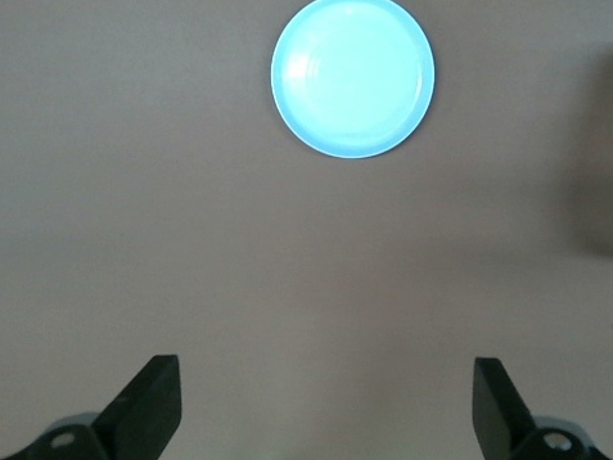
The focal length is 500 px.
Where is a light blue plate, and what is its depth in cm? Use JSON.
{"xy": [351, 68], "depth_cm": 57.5}
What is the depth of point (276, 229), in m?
0.616
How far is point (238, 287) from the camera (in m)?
0.630
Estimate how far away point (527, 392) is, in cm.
64.6
